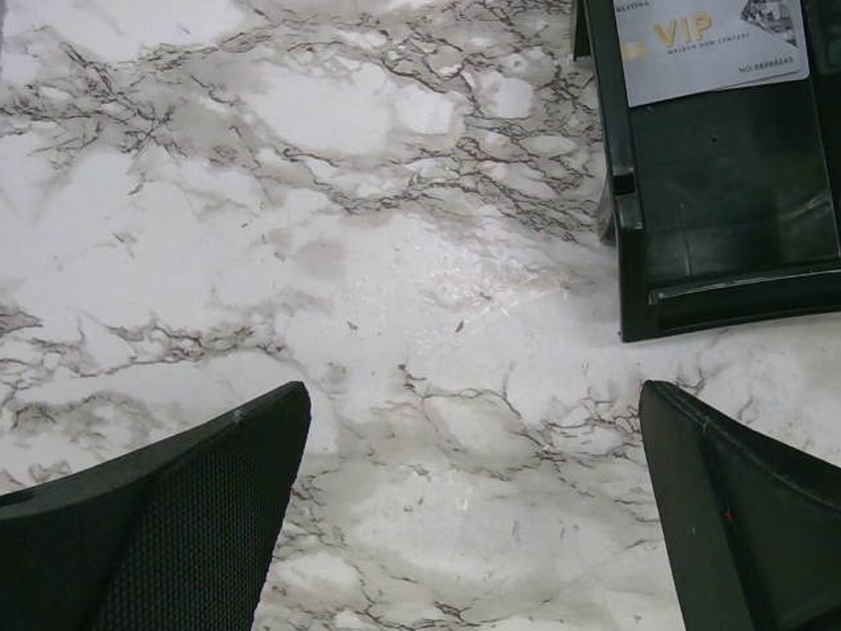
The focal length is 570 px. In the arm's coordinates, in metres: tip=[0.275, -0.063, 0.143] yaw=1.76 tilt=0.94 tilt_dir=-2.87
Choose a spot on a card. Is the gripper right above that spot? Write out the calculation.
Card: at (699, 45)
Where the gripper would land: (516, 375)
Offset right in the picture ≈ 0.090 m
Offset up in the picture ≈ 0.157 m
Picture right, in the arm's axes = (cos(yaw), sin(yaw)) = (cos(1.76), sin(1.76)) = (-0.188, 0.982)
Picture up, in the arm's axes = (-sin(yaw), cos(yaw)) = (-0.982, -0.188)
Move = offset right × picture right + offset up × picture up = 0.090 × (-0.188, 0.982) + 0.157 × (-0.982, -0.188) = (-0.171, 0.059) m
Target = tip + move = (0.275, -0.063) + (-0.171, 0.059) = (0.104, -0.004) m
Length of the move = √((-0.171)² + 0.059²) = 0.181 m
Lined up (within 0.02 m)? 0.181 ≥ 0.02, so no
